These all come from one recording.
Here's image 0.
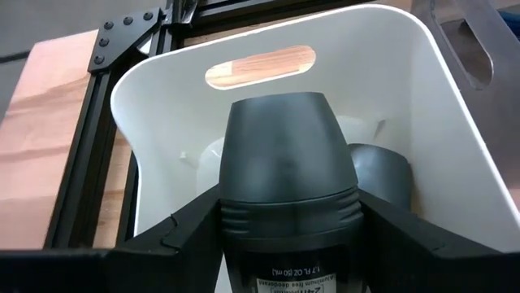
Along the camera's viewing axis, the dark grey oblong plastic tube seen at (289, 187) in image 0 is 7.5 cm out.
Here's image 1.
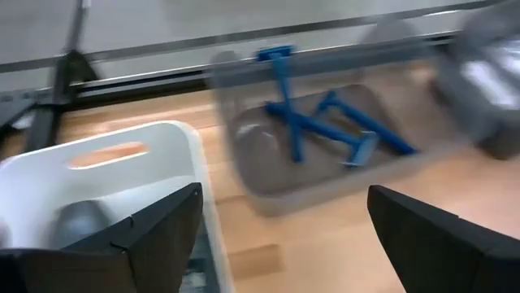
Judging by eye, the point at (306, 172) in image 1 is 25.5 cm from the camera.
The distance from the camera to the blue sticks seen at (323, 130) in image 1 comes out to 26.1 cm.
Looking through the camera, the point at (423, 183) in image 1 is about 25.3 cm away.
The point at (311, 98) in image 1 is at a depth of 29.8 cm.
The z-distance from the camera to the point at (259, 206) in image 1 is 24.0 cm.
